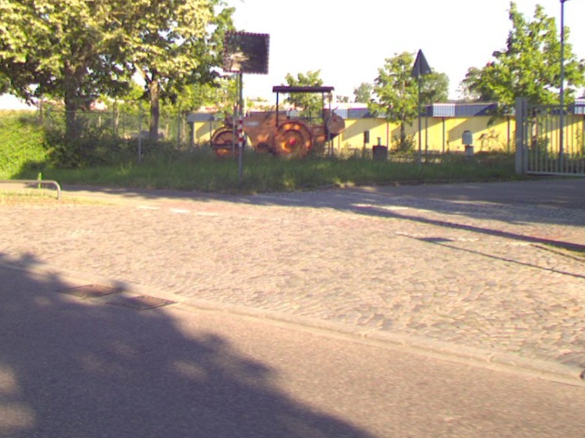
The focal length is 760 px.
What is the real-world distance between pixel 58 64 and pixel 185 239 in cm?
1626

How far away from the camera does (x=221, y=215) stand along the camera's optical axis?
44.0 ft

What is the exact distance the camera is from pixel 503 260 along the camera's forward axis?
889cm

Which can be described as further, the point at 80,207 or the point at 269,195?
the point at 269,195

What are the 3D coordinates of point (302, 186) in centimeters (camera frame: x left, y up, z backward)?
(-22, 74, -1788)

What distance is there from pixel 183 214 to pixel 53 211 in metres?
2.63

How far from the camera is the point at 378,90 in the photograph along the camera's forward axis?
50.5m

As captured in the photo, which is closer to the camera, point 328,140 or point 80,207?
point 80,207

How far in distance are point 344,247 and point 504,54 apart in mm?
35313

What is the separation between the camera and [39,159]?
2227cm

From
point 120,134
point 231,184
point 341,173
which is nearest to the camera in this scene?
point 231,184

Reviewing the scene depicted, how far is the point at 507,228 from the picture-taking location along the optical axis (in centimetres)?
1163

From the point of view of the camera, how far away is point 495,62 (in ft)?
143

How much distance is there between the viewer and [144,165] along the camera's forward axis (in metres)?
23.1

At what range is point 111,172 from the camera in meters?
22.7

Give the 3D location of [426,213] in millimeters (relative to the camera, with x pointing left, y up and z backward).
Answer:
(-2326, 124, -13683)

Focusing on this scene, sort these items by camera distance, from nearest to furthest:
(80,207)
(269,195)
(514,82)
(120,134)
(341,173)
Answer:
(80,207) → (269,195) → (341,173) → (120,134) → (514,82)

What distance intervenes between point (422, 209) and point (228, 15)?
28439 mm

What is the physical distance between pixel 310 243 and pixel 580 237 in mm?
3663

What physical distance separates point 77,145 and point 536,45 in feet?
94.5

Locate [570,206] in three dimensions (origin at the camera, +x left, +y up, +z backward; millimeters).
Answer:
(-5171, 260, -14774)

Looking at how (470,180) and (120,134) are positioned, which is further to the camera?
(120,134)

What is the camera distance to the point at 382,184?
18.9 m
